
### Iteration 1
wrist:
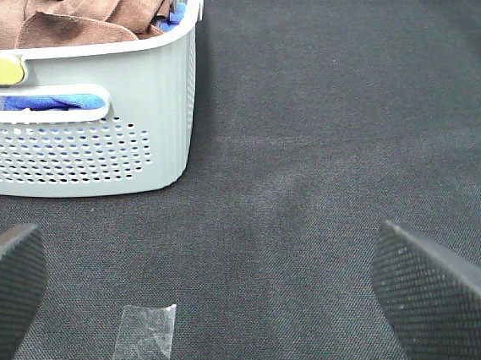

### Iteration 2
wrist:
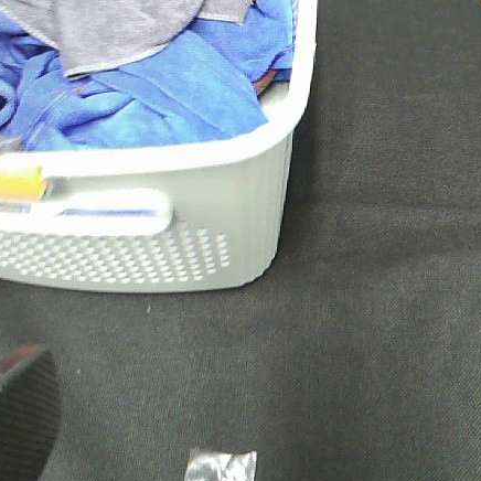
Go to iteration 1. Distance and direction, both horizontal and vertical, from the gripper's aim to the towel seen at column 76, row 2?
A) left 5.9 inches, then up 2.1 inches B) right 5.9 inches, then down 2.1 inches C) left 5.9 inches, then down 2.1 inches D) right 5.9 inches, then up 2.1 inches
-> A)
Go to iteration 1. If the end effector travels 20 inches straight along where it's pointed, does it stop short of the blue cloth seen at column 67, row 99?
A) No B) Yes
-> A)
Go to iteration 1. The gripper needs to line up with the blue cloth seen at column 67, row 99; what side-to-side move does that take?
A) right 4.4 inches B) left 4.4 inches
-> B)
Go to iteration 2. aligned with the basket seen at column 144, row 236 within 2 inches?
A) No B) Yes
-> A)
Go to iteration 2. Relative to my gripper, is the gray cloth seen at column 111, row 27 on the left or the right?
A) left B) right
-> A)
